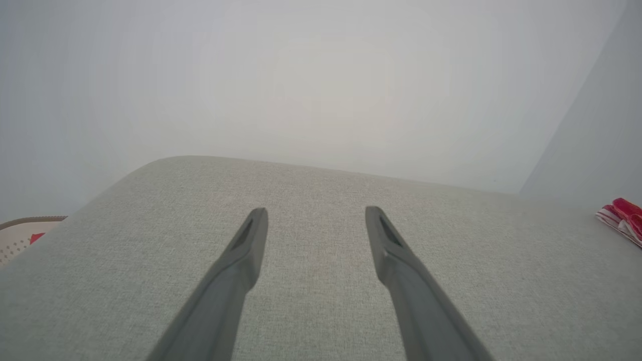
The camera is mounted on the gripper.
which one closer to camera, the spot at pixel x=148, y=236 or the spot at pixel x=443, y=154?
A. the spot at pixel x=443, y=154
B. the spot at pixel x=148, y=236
B
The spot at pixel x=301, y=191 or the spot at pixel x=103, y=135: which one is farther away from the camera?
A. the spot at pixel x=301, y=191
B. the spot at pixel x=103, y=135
B
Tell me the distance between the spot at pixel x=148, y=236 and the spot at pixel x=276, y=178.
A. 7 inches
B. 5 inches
A
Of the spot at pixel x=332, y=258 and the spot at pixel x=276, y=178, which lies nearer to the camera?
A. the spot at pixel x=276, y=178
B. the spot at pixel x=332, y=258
B
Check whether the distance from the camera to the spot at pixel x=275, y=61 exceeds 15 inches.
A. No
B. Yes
B
